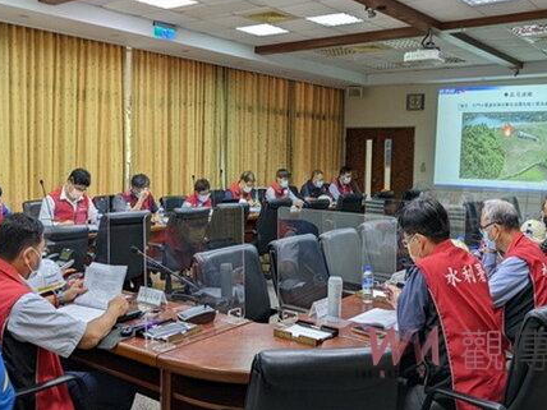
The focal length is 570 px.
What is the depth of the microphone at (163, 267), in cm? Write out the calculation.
Edge pixels: (131, 250), (198, 290)
Actual size across the line of sight: about 39.9 cm
Size in pixels = sqrt((198 - 131)^2 + (290 - 250)^2) = 78 px
Depth = focal length * actual size / size in pixels = 570 * 39.9 / 78 = 291.6 cm
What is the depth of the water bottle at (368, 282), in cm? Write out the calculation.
Edge pixels: (369, 265), (366, 303)
Actual size across the line of sight: about 20.9 cm
Size in pixels = sqrt((369 - 366)^2 + (303 - 265)^2) = 38 px
Depth = focal length * actual size / size in pixels = 570 * 20.9 / 38 = 313.5 cm
